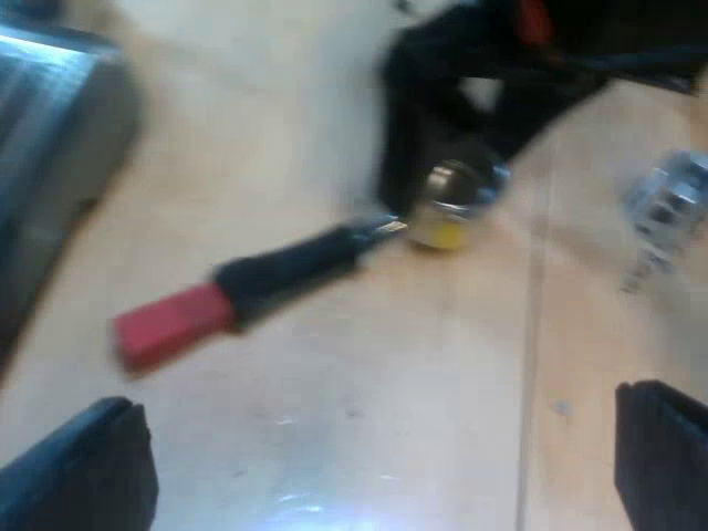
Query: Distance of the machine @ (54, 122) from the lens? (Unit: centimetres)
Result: 30.9 centimeters
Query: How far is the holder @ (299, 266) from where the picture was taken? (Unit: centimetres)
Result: 32.0 centimeters
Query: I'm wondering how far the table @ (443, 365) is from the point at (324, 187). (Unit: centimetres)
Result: 12.3 centimeters
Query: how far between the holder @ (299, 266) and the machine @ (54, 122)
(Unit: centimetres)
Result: 12.9 centimeters
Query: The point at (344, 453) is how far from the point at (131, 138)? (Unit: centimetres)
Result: 21.0 centimeters
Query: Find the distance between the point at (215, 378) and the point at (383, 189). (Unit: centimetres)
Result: 11.9 centimeters
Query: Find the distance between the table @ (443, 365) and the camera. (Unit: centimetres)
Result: 33.0 centimeters
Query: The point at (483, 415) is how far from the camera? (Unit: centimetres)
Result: 31.9 centimeters
